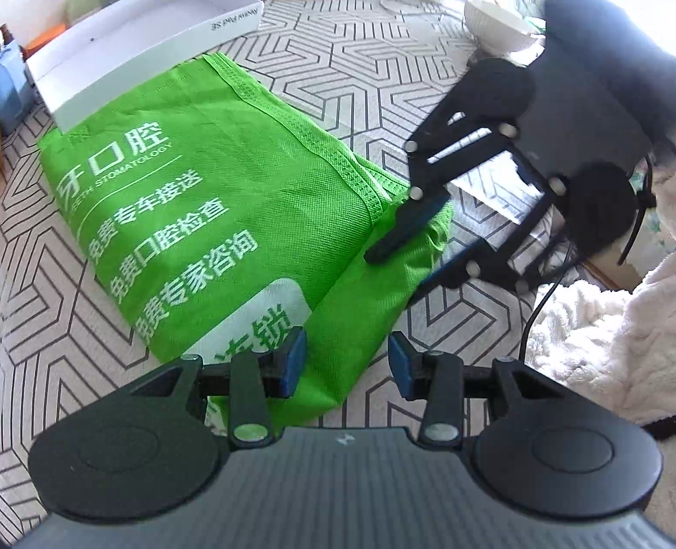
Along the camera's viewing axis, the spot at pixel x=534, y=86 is 12 centimeters out.
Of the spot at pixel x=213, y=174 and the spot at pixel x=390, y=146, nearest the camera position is the spot at pixel x=213, y=174.
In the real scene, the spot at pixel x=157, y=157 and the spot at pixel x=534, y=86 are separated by 24 centimeters, point to point.
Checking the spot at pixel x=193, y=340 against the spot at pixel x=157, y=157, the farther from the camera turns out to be the spot at pixel x=157, y=157.
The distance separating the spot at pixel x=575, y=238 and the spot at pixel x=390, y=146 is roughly 17 centimeters.
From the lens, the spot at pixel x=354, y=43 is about 33 centimeters away.
